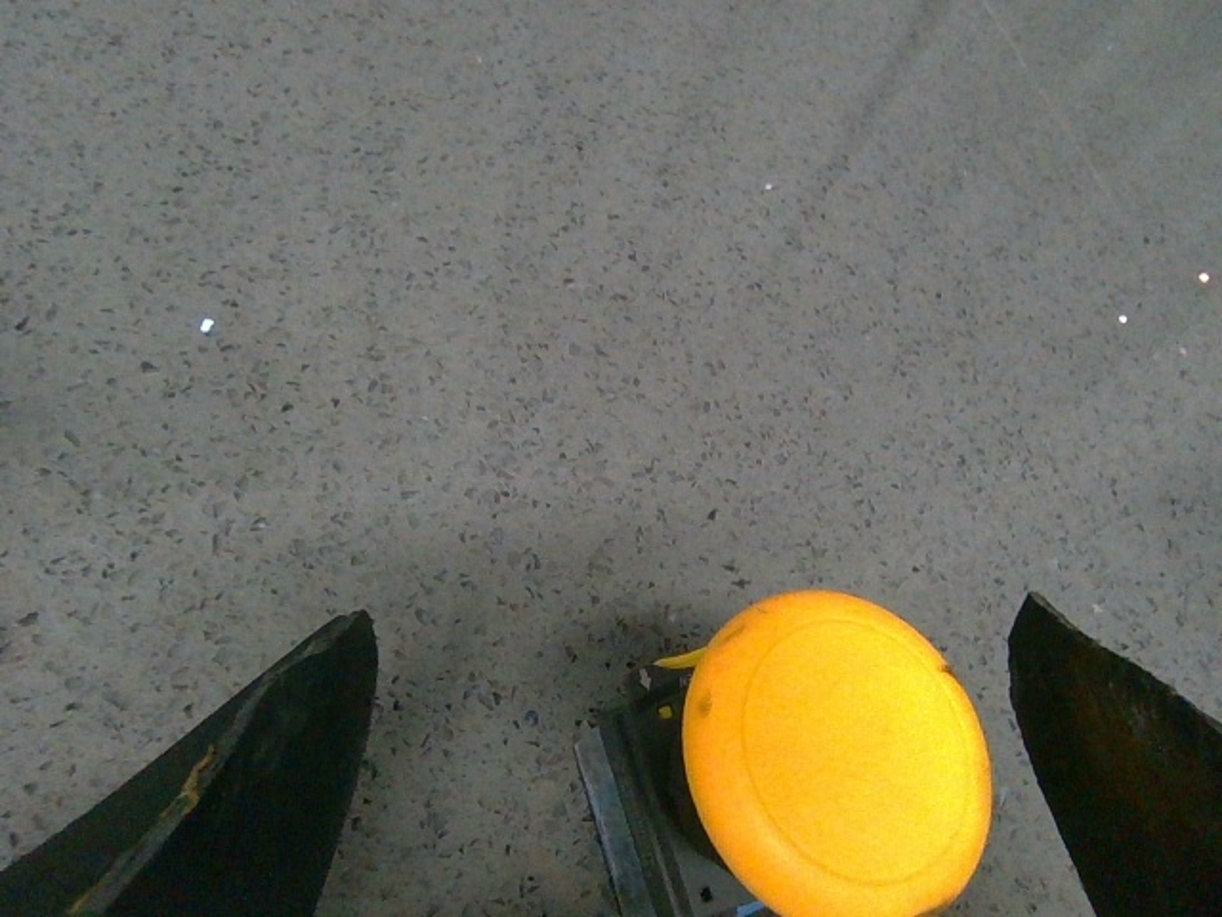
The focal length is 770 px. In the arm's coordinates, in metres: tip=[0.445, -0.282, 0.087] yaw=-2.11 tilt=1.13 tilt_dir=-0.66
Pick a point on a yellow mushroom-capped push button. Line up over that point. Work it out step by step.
Yellow mushroom-capped push button: at (841, 755)
Going straight down, the gripper lands at: (585, 721)
Offset right in the image ≈ 0.012 m
Offset up in the image ≈ -0.021 m
Image right, in the arm's axes = (cos(yaw), sin(yaw)) = (cos(-2.11), sin(-2.11)) = (-0.513, -0.858)
Image up, in the arm's axes = (-sin(yaw), cos(yaw)) = (0.858, -0.513)
Move = offset right × image right + offset up × image up = 0.012 × (-0.513, -0.858) + (-0.021) × (0.858, -0.513) = (-0.024, 0.000) m
Goal = tip + move = (0.445, -0.282) + (-0.024, 0.000) = (0.421, -0.282) m
Length of the move = √((-0.024)² + 0.000²) = 0.024 m
Lined up already (within 0.02 m)? 0.024 ≥ 0.02, so no
